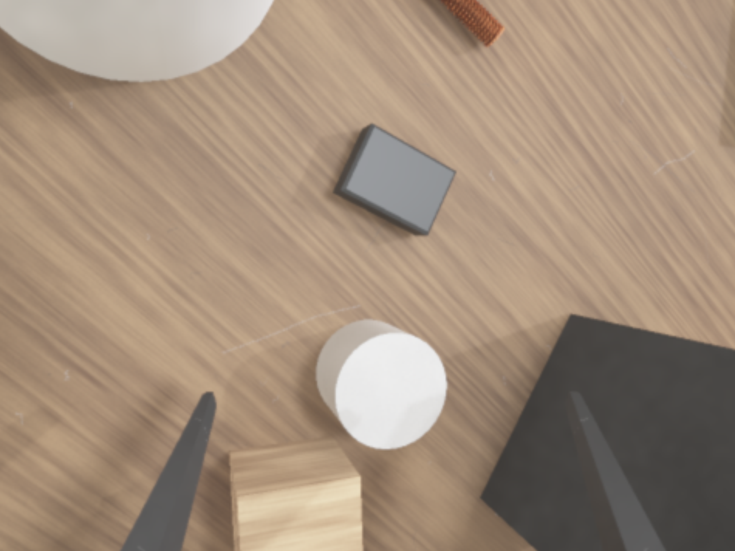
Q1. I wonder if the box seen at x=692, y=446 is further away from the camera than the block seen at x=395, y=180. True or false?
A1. false

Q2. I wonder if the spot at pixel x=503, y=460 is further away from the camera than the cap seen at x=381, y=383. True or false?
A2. true

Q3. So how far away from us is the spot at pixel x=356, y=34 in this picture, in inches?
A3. around 6.6 in

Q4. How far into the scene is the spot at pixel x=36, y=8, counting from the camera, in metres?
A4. around 0.105 m

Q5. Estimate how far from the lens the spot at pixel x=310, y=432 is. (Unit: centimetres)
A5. around 17.2 cm

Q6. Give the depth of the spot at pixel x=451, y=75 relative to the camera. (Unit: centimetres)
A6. around 17.7 cm

